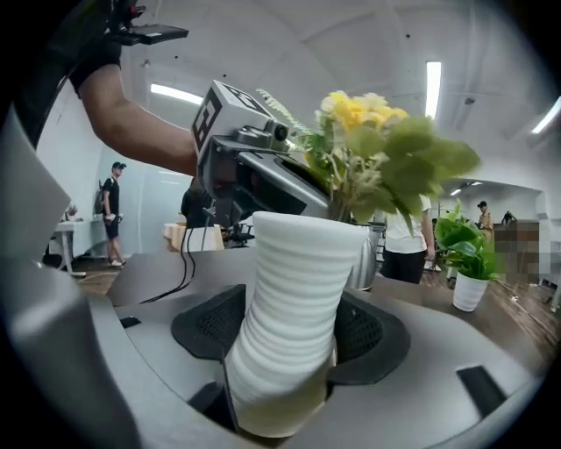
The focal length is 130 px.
range the point at (165, 185) to the point at (305, 110) (cm):
373
the point at (273, 192) depth from viewpoint (cm):
9
the point at (165, 185) distance from viewpoint (cm):
225
extra depth of the point at (183, 190) over the point at (365, 267) (cm):
221
the point at (184, 186) depth value (cm):
253
